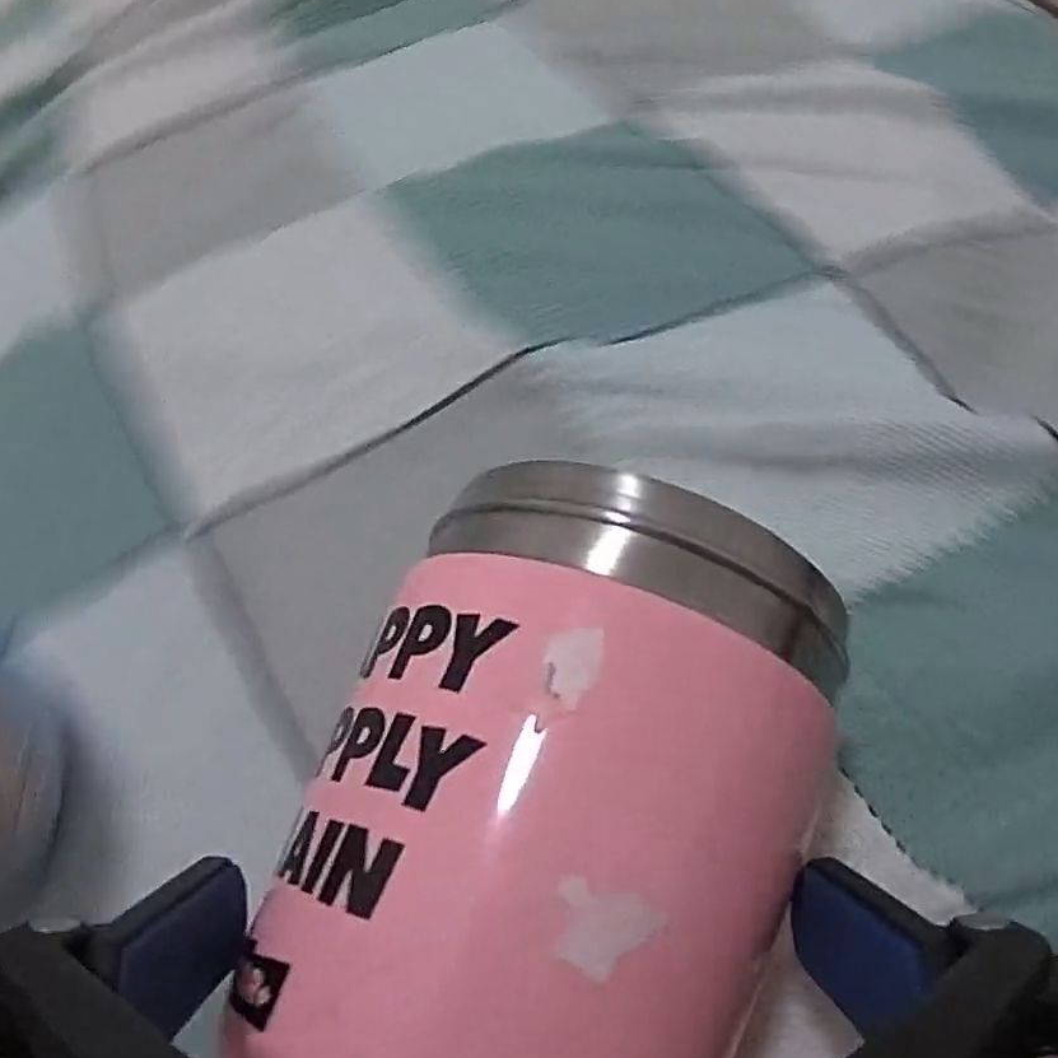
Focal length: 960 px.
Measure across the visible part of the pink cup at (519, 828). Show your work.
Actual size: about 7.0 cm
Opposite edges: (326, 752), (780, 931)
Apparent size = sqrt((780 - 326)^2 + (931 - 752)^2) = 488 px
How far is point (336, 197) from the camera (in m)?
0.285
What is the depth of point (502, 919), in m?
0.114
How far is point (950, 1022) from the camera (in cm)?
7.7
